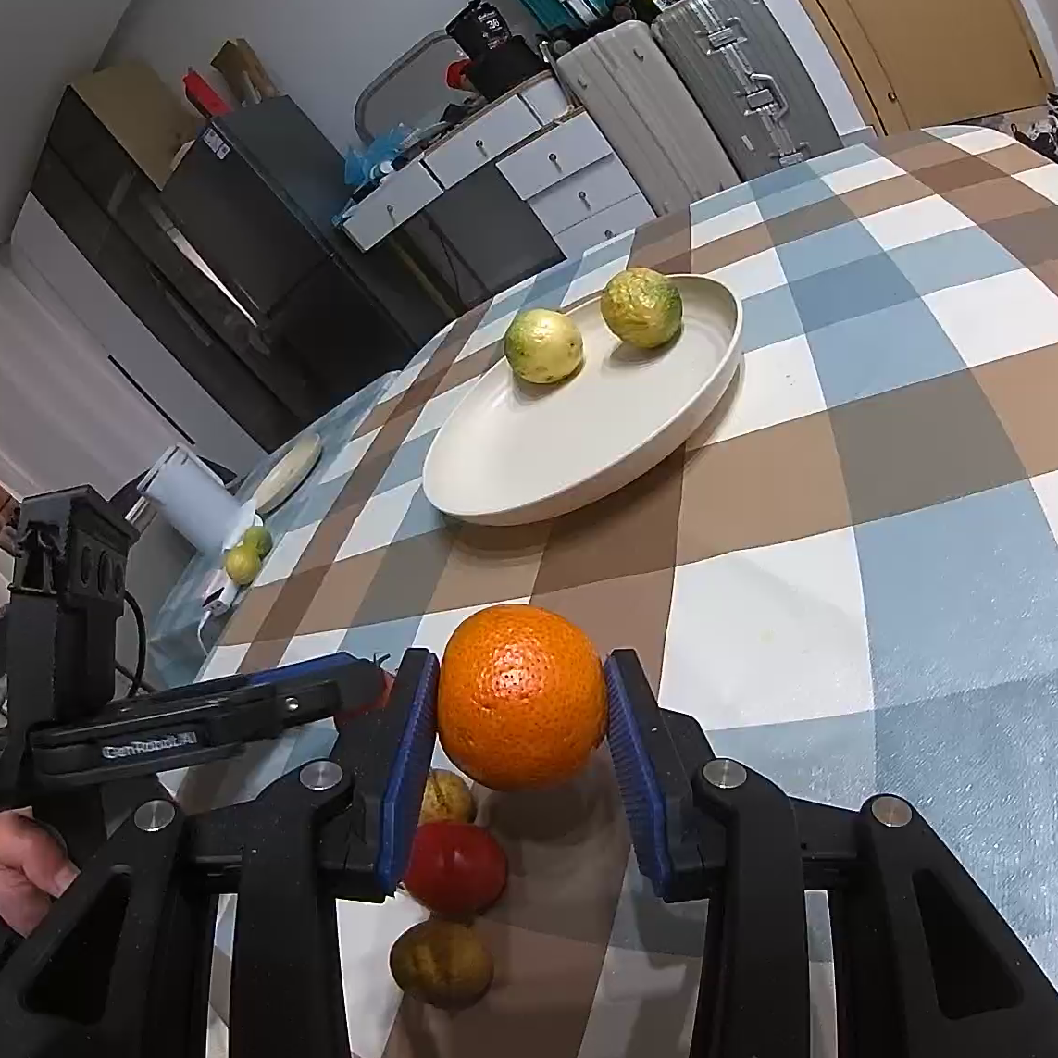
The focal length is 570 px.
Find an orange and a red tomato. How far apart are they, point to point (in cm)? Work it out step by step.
Orange: pixel (520, 701), depth ≈ 10.5 cm
Red tomato: pixel (458, 864), depth ≈ 13.9 cm
Difference across the image ≈ 6.3 cm
Depth difference = 13.9 − 10.5 = 3.4 cm
Total distance = √(difference across the image² + depth difference²) = √(6.3² + 3.4²) = 7.2 cm
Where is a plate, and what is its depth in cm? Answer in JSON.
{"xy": [520, 451], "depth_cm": 32.9}
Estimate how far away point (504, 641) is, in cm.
11.2
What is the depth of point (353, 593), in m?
0.342
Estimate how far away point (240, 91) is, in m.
1.757
